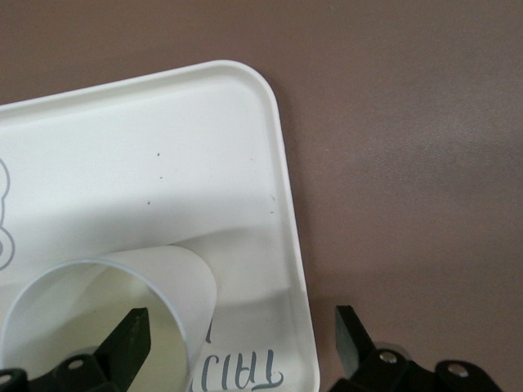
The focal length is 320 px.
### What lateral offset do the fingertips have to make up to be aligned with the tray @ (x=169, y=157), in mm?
left by 47 mm

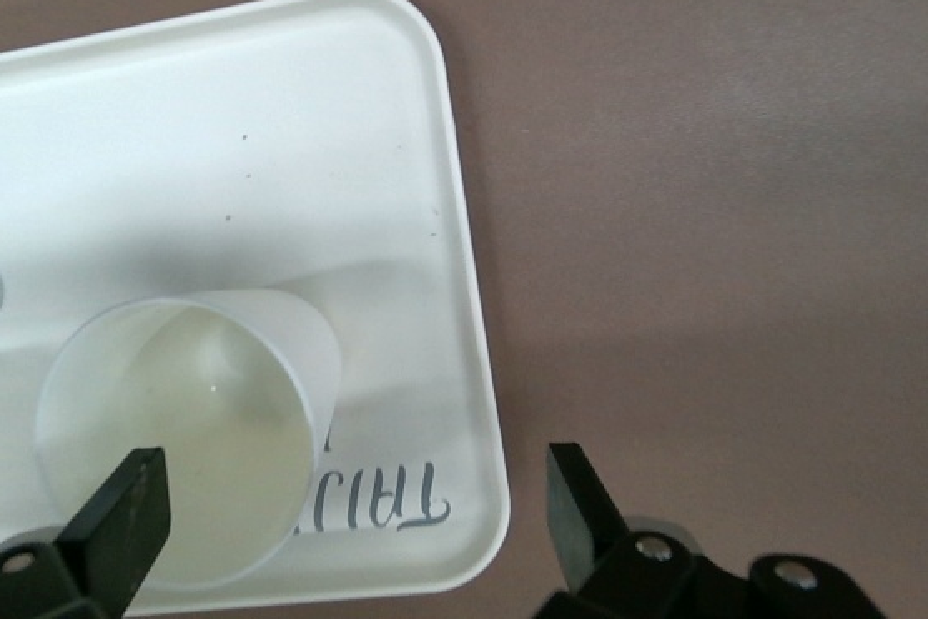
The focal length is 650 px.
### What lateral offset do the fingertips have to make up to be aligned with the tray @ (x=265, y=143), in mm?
left by 39 mm

